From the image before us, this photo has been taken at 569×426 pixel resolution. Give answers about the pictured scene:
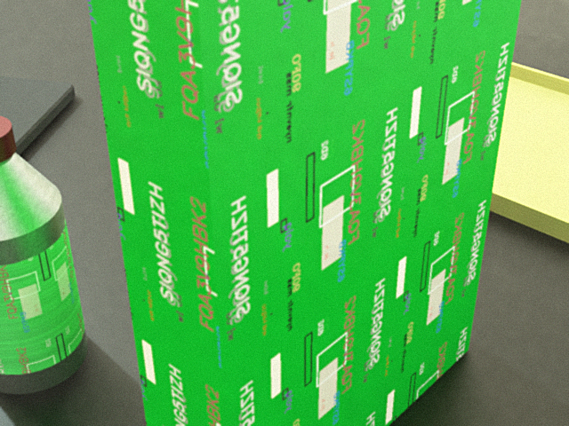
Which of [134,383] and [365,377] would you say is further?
[134,383]

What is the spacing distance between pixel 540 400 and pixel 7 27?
69.5cm

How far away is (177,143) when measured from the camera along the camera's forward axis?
27.9cm

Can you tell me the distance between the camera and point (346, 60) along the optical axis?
30.7 centimetres

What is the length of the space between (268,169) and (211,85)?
4.6 cm

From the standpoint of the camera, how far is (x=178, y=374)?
347 mm

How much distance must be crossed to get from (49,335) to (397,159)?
0.733ft

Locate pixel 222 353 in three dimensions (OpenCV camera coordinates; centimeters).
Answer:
(-2.3, 5.1, 31.8)

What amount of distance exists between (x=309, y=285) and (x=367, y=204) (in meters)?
0.04

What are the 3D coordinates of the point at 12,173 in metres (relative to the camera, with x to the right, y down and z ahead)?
(-0.135, -0.020, 0.432)

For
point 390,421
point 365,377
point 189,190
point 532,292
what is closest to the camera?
point 189,190

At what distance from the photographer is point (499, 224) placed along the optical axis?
61.8 cm

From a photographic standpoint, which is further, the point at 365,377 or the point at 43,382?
the point at 43,382

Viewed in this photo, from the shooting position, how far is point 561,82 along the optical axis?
77.8 centimetres

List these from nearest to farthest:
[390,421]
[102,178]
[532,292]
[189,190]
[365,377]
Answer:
[189,190], [365,377], [390,421], [532,292], [102,178]

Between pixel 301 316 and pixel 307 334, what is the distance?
0.040ft

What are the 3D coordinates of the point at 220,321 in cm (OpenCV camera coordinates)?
(-2.3, 3.9, 30.9)

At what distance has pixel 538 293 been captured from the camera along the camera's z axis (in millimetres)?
554

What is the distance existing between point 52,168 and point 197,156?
0.44 meters

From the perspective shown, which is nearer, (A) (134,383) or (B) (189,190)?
(B) (189,190)

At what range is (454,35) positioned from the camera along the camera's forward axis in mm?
358

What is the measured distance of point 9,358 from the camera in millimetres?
469

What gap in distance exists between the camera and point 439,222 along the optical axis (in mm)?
415
